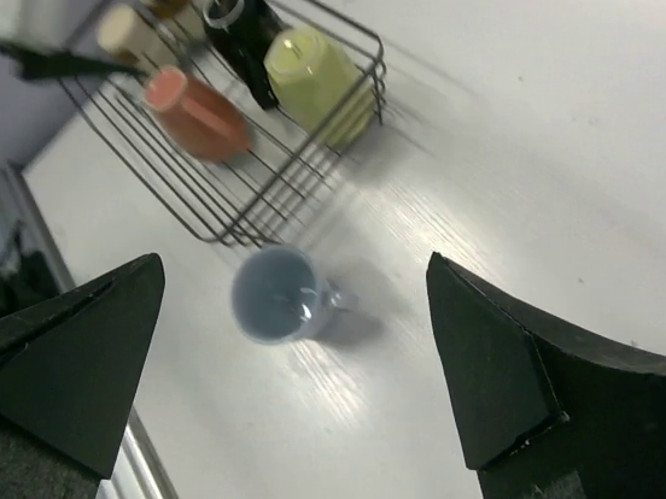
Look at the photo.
When the gripper slides sideways to push the mug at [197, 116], which side of the gripper trails, left or right, from the camera's view?
Answer:
Right.
If I pad the canvas so the mug ends up centred, which side needs the extra padding, right or left?
Answer:
Left.
In OpenGL-style texture coordinates with v = 0 at the bottom of the image, which has the smaller v, the mug or the light blue cup?
Answer:
The light blue cup.
